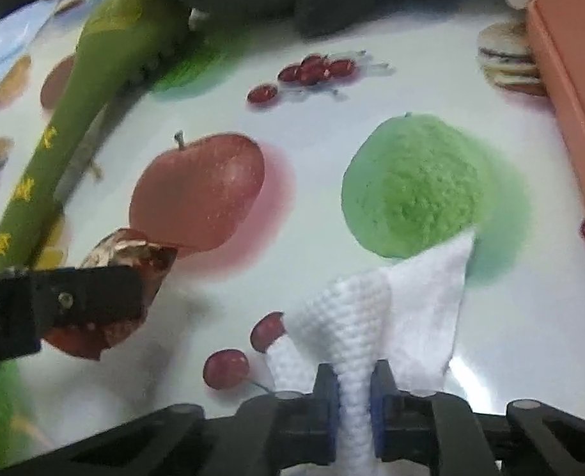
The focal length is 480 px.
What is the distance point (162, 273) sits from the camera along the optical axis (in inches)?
7.33

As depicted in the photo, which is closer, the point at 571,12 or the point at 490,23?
the point at 571,12

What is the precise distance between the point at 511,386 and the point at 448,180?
0.10 m

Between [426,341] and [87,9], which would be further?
[87,9]

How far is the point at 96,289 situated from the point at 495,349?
15.0cm

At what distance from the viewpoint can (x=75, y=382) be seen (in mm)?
216

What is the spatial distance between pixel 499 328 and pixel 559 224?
60mm

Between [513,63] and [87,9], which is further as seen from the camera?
[87,9]

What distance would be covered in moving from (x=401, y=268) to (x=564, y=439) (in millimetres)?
94

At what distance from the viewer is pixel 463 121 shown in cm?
23.9

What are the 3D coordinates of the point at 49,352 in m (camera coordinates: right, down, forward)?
(-0.134, 0.060, 0.229)

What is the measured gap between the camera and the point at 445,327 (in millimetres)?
163

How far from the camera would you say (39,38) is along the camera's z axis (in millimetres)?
462

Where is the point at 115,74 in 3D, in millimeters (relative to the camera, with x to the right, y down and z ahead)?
(-126, -114, 303)

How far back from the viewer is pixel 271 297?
0.21 metres

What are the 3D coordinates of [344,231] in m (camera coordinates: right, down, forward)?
(0.024, -0.003, 0.219)

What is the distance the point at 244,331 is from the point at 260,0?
216 mm

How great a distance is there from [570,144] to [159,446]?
0.22 metres

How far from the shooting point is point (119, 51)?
30.3cm

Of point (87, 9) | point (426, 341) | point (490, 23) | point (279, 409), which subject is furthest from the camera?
point (87, 9)

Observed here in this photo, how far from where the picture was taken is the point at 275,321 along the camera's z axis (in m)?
0.20

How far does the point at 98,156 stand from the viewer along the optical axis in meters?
0.31

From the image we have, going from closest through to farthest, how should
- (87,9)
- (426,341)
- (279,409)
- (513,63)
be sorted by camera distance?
(279,409) → (426,341) → (513,63) → (87,9)
